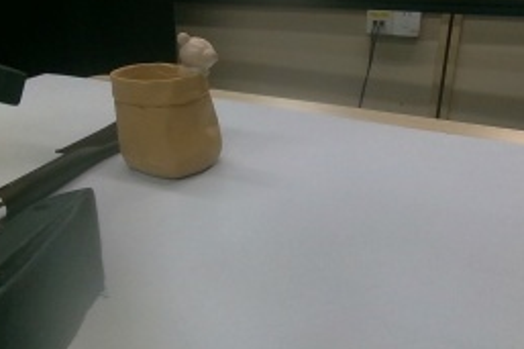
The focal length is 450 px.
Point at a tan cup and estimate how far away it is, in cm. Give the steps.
Location: (168, 127)
Endpoints: (119, 126), (214, 113)
Size in the image = √((214 − 119)² + (126 − 113)²) = 96 px
Actual size ≈ 7.4 cm
Distance = focal length × actual size / size in the image = 450 × 7.4 / 96 = 34.7 cm
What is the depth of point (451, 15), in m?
1.365
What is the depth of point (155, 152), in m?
0.336
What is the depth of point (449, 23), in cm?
137.6
